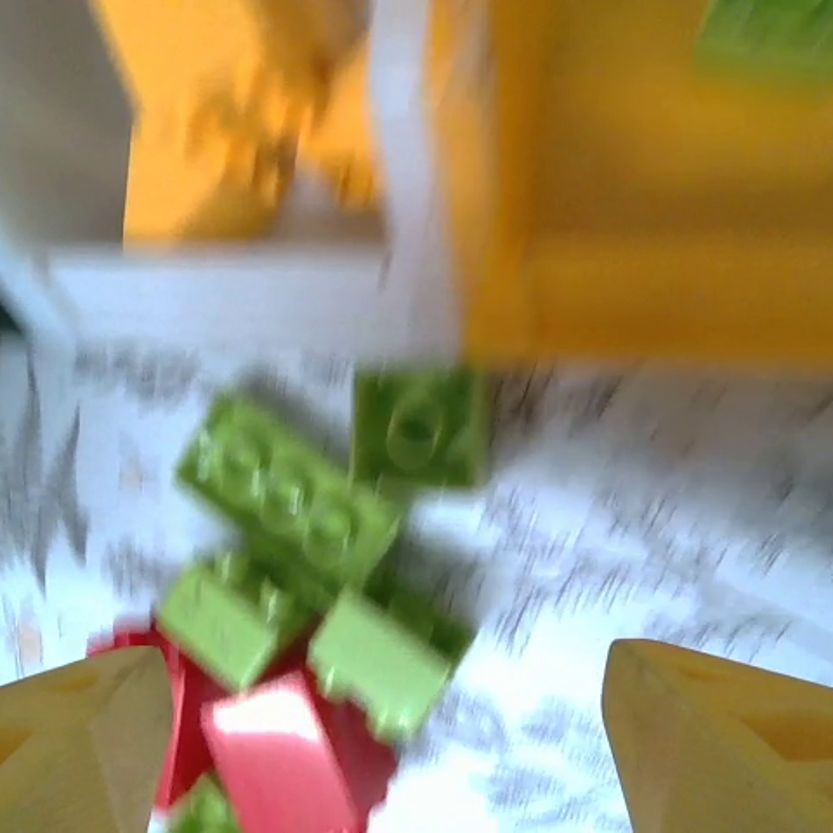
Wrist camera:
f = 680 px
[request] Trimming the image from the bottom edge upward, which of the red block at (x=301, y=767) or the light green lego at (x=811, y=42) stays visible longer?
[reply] the light green lego
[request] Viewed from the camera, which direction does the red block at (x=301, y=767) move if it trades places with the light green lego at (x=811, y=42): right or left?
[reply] right
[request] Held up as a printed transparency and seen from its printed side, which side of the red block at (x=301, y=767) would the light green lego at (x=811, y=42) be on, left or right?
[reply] right
